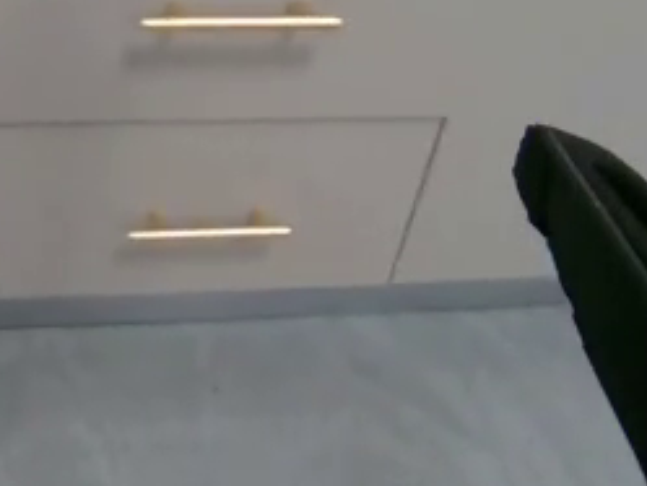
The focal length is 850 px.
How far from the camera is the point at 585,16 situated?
2.327ft

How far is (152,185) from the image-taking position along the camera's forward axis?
71.2 centimetres

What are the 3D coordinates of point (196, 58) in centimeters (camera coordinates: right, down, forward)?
(-9.6, -14.0, 63.5)

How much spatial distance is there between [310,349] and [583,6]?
1.420 ft

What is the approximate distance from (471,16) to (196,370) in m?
0.440

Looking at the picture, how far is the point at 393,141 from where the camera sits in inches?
29.36

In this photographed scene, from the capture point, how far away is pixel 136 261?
0.776 meters

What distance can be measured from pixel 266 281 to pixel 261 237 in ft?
0.216

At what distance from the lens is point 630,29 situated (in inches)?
28.78

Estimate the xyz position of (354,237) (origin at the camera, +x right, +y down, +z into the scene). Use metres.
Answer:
(0.026, -0.006, 0.820)

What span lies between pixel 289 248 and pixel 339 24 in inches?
9.40

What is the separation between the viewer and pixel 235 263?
2.642 feet

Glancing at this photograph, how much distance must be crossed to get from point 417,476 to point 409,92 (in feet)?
1.204

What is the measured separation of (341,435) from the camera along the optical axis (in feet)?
2.830

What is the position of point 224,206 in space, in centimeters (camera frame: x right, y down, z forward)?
(-8.8, -3.2, 74.9)

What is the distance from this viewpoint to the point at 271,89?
2.206 ft

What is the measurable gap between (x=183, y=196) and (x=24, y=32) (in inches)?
8.23

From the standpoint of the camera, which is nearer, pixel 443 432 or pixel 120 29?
pixel 120 29

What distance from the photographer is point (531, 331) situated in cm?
101.6
